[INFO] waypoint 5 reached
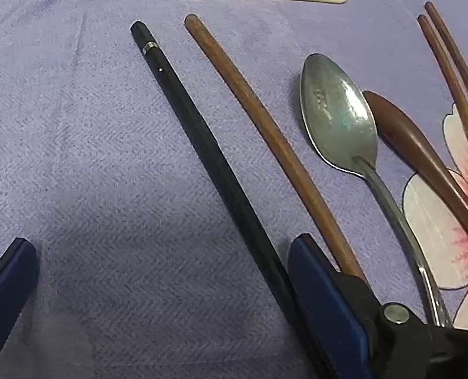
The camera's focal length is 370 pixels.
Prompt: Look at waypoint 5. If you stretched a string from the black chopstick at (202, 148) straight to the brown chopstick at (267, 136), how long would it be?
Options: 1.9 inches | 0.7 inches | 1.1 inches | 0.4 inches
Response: 1.1 inches

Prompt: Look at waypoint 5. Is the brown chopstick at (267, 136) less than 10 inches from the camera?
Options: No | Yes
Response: Yes

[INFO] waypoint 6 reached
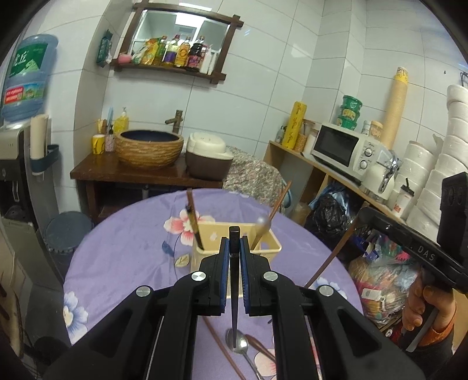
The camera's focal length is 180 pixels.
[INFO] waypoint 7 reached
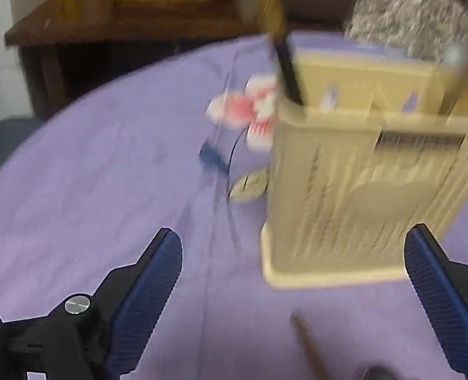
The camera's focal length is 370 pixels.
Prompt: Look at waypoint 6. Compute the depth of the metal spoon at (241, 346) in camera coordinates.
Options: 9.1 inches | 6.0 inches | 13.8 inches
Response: 9.1 inches

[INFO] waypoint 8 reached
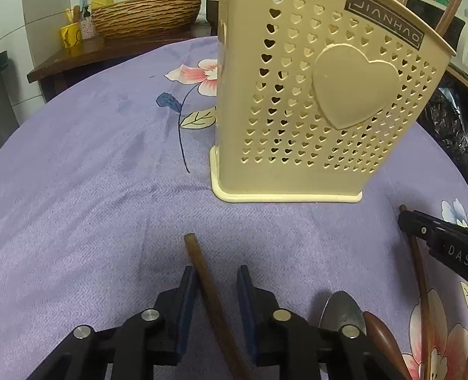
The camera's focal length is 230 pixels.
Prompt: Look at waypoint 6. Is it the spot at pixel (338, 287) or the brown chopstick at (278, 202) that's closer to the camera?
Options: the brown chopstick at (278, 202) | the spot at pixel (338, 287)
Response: the brown chopstick at (278, 202)

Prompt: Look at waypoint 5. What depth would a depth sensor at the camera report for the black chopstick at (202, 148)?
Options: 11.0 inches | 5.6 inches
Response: 5.6 inches

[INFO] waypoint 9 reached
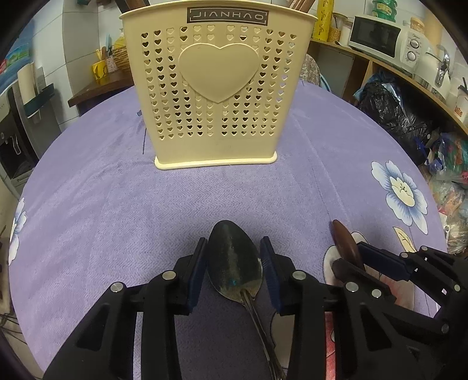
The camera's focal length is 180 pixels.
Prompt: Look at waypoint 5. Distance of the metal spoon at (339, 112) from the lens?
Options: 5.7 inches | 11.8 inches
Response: 5.7 inches

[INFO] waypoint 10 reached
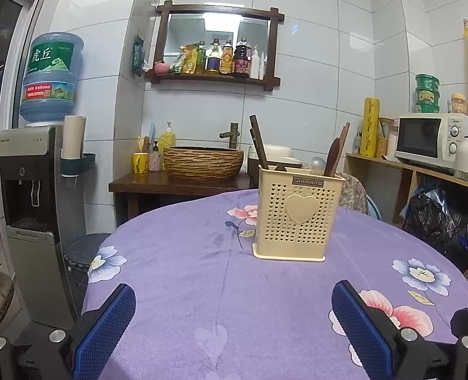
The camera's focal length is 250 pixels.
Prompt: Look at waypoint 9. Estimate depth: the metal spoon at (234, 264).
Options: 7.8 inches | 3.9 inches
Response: 3.9 inches

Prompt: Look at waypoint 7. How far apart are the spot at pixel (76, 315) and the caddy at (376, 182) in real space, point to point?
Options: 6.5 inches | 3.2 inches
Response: 6.5 inches

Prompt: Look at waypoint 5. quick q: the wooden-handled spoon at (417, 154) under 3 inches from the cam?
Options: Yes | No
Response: No

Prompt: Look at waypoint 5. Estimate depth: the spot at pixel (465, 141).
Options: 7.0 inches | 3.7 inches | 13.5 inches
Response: 7.0 inches

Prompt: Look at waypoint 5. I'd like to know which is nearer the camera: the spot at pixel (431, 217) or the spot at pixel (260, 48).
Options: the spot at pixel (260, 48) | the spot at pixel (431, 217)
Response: the spot at pixel (431, 217)

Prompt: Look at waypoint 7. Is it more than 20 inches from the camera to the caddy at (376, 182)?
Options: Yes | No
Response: No

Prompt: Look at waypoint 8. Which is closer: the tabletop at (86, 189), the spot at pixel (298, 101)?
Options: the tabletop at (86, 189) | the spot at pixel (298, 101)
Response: the spot at pixel (298, 101)

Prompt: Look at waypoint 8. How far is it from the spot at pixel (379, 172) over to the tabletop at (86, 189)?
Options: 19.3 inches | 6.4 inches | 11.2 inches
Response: 11.2 inches

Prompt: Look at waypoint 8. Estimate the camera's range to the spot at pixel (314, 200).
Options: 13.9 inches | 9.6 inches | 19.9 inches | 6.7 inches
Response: 6.7 inches

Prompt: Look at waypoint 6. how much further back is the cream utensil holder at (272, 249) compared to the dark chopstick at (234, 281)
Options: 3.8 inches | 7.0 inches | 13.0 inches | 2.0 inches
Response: 7.0 inches

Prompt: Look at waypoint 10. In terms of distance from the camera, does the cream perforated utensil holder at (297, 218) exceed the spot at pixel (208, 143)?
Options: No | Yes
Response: No

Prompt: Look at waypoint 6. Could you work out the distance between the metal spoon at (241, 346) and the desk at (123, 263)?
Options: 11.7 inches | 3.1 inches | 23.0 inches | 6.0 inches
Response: 11.7 inches

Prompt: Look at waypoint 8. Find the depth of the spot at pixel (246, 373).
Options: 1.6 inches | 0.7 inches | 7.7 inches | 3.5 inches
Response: 3.5 inches

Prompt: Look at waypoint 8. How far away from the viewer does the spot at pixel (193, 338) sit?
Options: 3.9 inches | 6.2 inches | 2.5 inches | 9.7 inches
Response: 3.9 inches

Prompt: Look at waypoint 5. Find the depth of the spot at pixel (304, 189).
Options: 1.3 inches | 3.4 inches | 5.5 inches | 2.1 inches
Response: 5.5 inches

